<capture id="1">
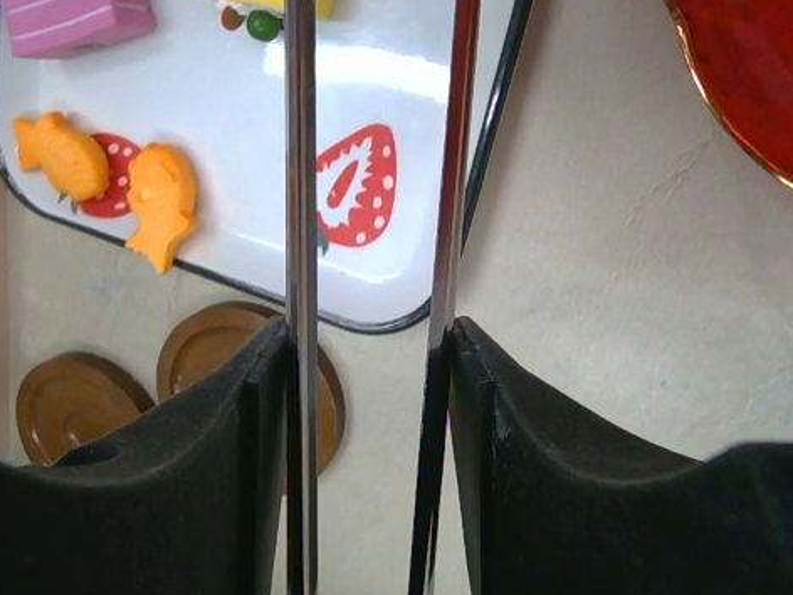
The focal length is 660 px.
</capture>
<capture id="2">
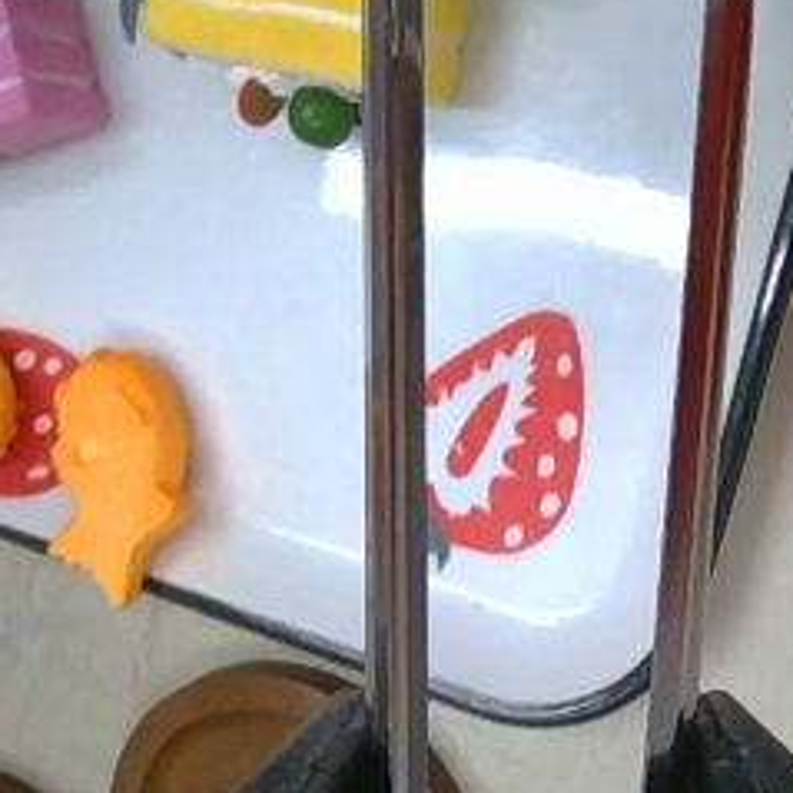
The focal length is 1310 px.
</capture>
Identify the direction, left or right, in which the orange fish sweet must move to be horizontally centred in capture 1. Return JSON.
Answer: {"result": "right"}
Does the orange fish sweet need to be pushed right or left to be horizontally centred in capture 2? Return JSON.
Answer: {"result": "right"}
